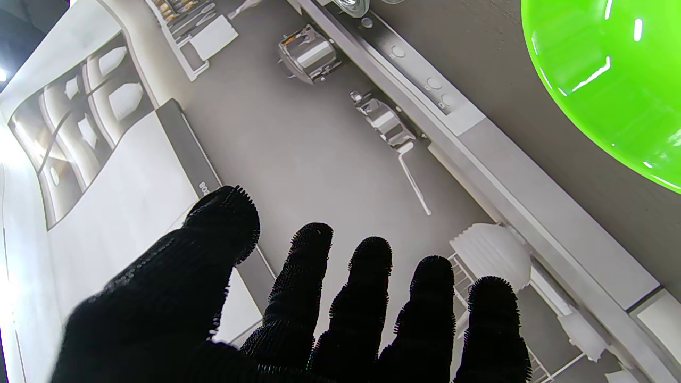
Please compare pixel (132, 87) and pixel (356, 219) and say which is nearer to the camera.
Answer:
Pixel (356, 219)
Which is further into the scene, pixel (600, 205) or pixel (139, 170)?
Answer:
Pixel (139, 170)
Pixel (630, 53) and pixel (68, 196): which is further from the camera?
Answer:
Pixel (68, 196)
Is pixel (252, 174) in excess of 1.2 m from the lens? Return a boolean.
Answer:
False
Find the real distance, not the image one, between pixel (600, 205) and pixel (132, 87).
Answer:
0.913 m
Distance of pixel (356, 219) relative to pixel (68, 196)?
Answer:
0.724 m
